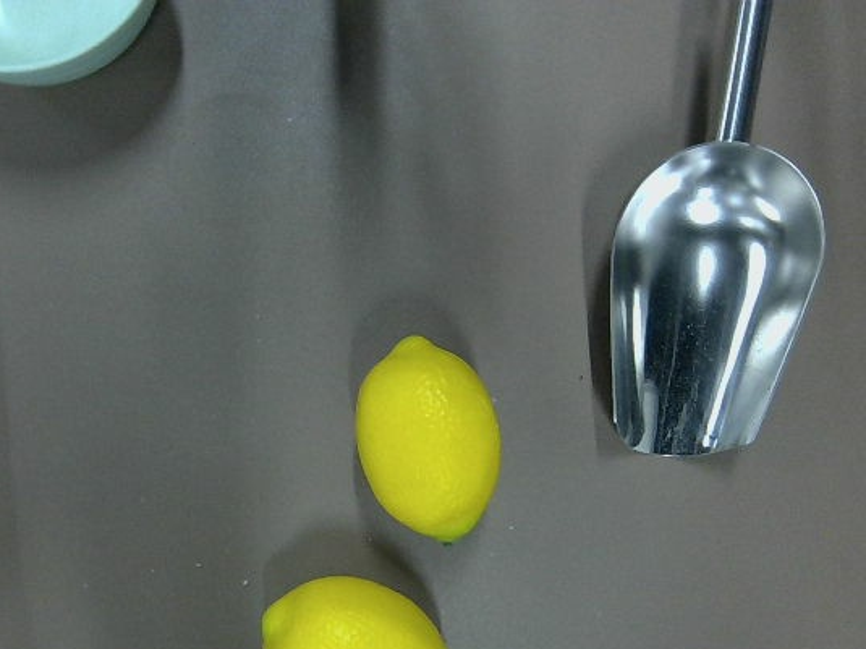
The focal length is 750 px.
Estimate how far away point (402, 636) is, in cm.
31.9
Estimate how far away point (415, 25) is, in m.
0.384
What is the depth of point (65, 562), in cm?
36.6
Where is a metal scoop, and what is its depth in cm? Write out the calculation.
Position in the image: (716, 258)
Edge pixels: (631, 199), (818, 268)
Span in pixels = √((818 − 631)² + (268 − 199)²) = 199 px
Actual span ≈ 9.3 cm
Depth = focal length × actual span ÷ span in pixels = 750 × 9.3 ÷ 199 = 35.1 cm
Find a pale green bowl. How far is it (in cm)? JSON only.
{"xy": [15, 41], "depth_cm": 36.8}
